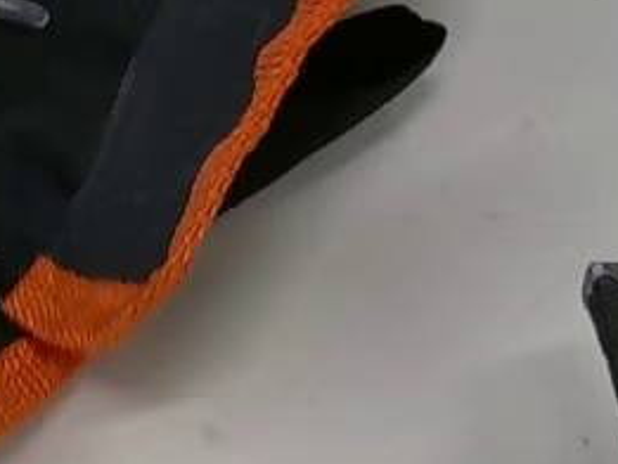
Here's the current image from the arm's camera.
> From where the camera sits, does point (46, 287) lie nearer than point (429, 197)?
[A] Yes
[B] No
[A] Yes
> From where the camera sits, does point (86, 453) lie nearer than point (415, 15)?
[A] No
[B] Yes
[B] Yes
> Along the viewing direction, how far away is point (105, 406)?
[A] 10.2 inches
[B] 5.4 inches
[B] 5.4 inches
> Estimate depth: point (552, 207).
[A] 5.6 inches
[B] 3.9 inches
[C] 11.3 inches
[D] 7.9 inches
[A] 5.6 inches
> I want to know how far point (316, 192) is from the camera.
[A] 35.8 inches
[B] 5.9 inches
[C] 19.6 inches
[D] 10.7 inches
[B] 5.9 inches
